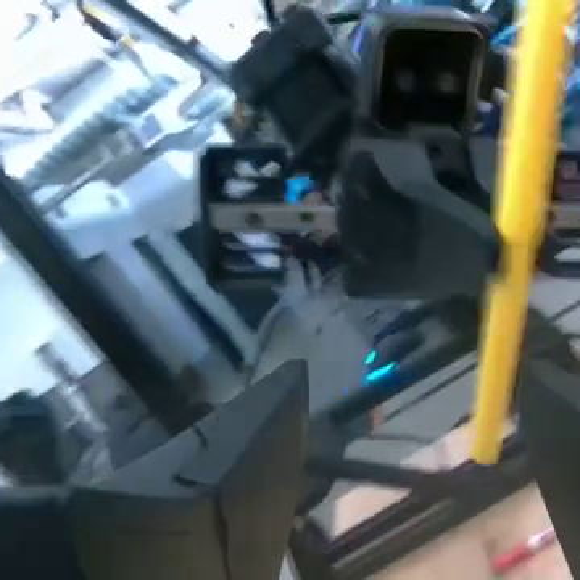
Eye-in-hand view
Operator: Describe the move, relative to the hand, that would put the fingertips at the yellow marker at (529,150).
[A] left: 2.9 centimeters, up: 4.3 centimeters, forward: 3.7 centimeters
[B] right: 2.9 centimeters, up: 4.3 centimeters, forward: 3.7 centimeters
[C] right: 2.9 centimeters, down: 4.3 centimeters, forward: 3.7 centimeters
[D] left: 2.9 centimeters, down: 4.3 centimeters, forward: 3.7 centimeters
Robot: [B] right: 2.9 centimeters, up: 4.3 centimeters, forward: 3.7 centimeters
